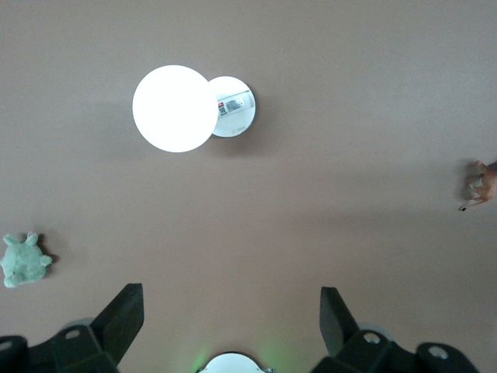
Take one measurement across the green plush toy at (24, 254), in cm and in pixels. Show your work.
Real span ≈ 10.1 cm
Edges: (21, 239), (30, 282)
Span in the image = √((30 − 21)² + (282 − 239)²) = 44 px
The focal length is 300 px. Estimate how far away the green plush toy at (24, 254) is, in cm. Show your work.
Depth = focal length × real span ÷ span in the image = 300 × 10.1 ÷ 44 = 68.9 cm
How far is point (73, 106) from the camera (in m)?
0.638
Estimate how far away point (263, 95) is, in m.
0.624
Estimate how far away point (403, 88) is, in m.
0.614
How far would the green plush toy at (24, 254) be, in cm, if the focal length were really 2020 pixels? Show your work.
Depth = focal length × real span ÷ span in the image = 2020 × 10.1 ÷ 44 = 463.7 cm
